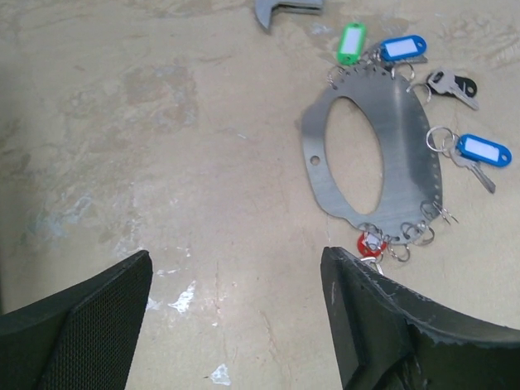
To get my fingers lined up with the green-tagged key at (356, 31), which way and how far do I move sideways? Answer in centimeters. Right by 11 centimeters.
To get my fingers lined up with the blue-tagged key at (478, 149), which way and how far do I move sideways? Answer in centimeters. Right by 21 centimeters.
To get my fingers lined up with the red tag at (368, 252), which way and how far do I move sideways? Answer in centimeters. Right by 10 centimeters.
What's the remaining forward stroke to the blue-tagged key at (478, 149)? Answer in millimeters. 161 millimeters.
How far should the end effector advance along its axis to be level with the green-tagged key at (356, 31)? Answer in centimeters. 28 centimeters.
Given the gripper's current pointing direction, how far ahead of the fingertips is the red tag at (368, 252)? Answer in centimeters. 9 centimeters.
